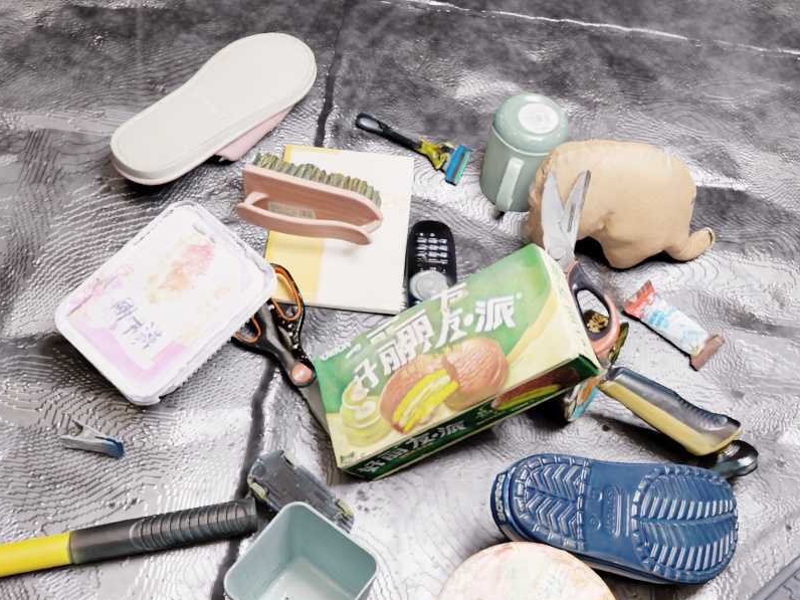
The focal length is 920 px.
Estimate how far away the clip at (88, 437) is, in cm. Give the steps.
Edge pixels: (65, 435), (118, 458)
True size across the line of sight ≈ 5.2 cm
Size in the image = sqrt((118 - 65)^2 + (458 - 435)^2) = 58 px
Depth = focal length * true size / size in the image = 920 * 5.2 / 58 = 82.5 cm
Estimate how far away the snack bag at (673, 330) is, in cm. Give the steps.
Edge pixels: (635, 292), (712, 355)
True size across the line of sight ≈ 10.4 cm
Size in the image = sqrt((712 - 635)^2 + (355 - 292)^2) = 99 px
Depth = focal length * true size / size in the image = 920 * 10.4 / 99 = 96.6 cm
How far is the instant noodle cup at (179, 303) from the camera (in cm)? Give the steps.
Edge pixels: (235, 233), (98, 371)
True size across the line of sight ≈ 18.1 cm
Size in the image = sqrt((235 - 98)^2 + (371 - 233)^2) = 194 px
Depth = focal length * true size / size in the image = 920 * 18.1 / 194 = 85.8 cm
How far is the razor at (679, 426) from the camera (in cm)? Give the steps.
Edge pixels: (596, 384), (757, 462)
True size across the line of sight ≈ 16.8 cm
Size in the image = sqrt((757 - 596)^2 + (462 - 384)^2) = 179 px
Depth = focal length * true size / size in the image = 920 * 16.8 / 179 = 86.3 cm
